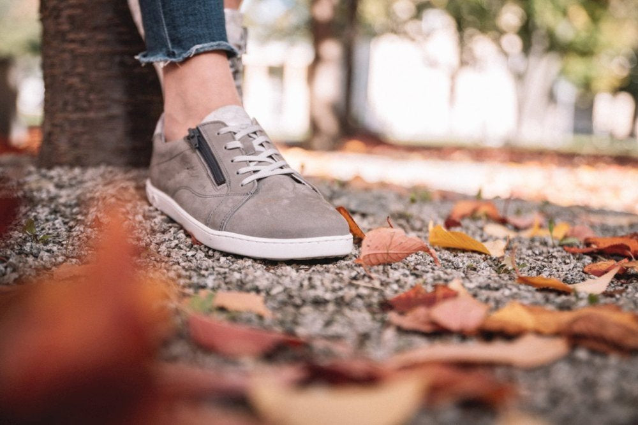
> The fallen leaf at pixel x=488, y=353 — real length, in mm? Tell me briefly.
It comes to about 130 mm.
> Depth-wise, the grey suede sneaker at pixel x=242, y=192 or the fallen leaf at pixel x=488, y=353: which comes first? Tell me briefly.
The fallen leaf is closer.
